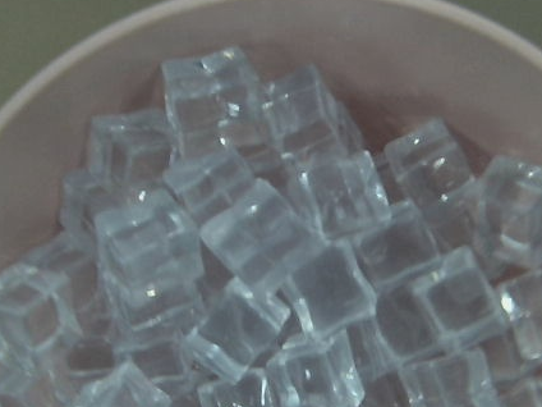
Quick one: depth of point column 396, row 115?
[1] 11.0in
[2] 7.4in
[2]
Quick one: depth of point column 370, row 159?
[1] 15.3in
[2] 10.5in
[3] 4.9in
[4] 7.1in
[4]
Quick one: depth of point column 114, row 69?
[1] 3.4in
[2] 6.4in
[2]
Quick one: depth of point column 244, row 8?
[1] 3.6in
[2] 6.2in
[2]
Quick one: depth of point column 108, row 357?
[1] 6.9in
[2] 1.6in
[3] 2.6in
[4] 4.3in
[1]
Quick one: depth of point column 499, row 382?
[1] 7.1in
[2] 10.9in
[1]
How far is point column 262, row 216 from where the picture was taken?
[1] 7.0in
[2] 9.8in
[1]
